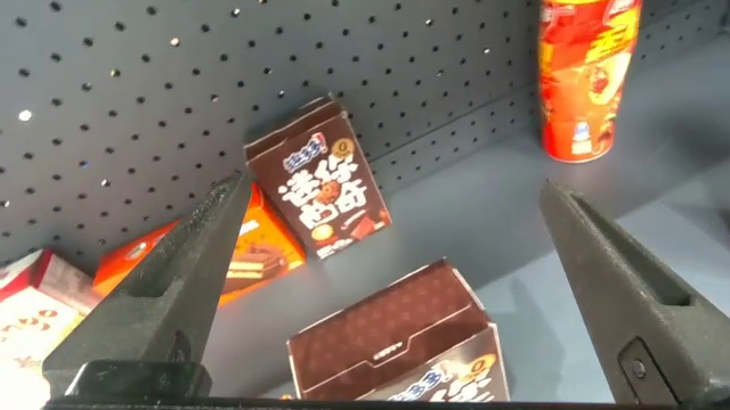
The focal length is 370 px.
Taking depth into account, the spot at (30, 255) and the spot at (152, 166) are 13.4 centimetres apart.
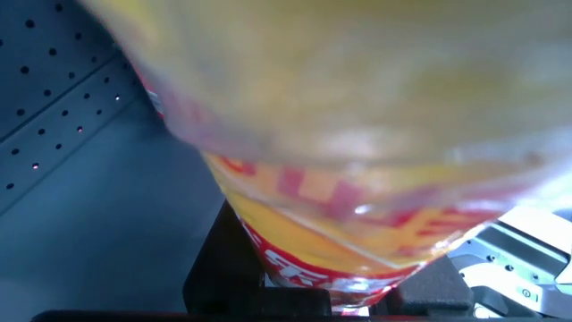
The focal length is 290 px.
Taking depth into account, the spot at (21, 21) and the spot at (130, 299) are 22.4 centimetres apart.
